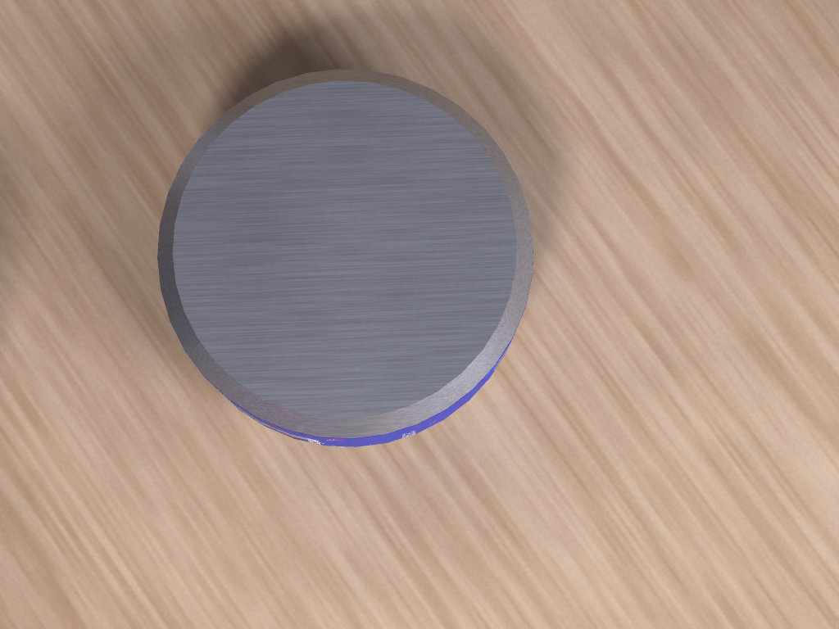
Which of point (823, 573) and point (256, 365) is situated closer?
point (256, 365)

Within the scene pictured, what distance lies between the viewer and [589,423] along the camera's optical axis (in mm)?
393

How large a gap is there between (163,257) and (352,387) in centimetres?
5.2

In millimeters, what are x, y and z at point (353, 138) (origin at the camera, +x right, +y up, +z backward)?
(-15, 40, -367)

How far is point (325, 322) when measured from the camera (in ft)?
1.183

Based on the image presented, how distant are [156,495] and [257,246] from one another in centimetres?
7.0

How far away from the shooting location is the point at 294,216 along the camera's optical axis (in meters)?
0.364

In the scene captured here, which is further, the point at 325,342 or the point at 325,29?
the point at 325,29

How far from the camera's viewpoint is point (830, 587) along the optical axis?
387 millimetres

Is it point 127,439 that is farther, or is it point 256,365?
point 127,439

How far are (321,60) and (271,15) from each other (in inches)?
0.67

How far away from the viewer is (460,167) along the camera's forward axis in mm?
366

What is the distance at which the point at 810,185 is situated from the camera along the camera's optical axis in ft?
1.319

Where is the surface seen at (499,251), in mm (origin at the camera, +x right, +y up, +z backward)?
(18, 14, -363)

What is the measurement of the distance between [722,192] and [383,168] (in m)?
0.090

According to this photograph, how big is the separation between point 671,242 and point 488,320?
0.208 ft

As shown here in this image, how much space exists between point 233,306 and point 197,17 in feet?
0.288

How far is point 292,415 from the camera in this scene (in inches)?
14.11

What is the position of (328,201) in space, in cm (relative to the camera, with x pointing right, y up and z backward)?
(-2.0, 2.5, -36.5)

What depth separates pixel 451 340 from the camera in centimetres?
36.0

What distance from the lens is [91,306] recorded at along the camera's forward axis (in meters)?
0.396
